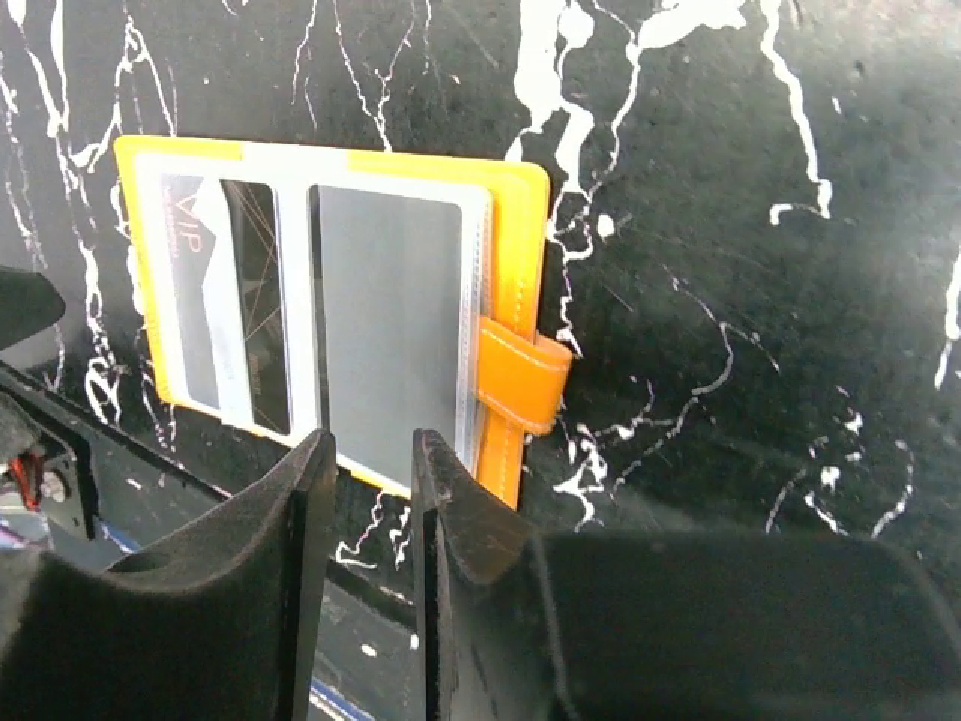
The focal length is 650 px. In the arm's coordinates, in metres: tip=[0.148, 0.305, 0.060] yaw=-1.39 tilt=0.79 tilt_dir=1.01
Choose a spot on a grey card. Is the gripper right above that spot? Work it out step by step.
Grey card: pixel (386, 239)
Going straight down, the gripper lands at: (453, 391)
Gap right in the picture ≈ -0.023 m
Gap up in the picture ≈ 0.039 m
Picture right, in the arm's axes = (cos(yaw), sin(yaw)) = (cos(-1.39), sin(-1.39)) = (0.180, -0.984)
Picture up, in the arm's axes = (-sin(yaw), cos(yaw)) = (0.984, 0.180)
Move = gap right × picture right + gap up × picture up = -0.023 × (0.180, -0.984) + 0.039 × (0.984, 0.180) = (0.034, 0.030) m
New position = tip + move = (0.148, 0.305) + (0.034, 0.030) = (0.182, 0.335) m
Length of the move = √(0.034² + 0.030²) = 0.045 m
Lined up (within 0.02 m)? 0.045 ≥ 0.02, so no
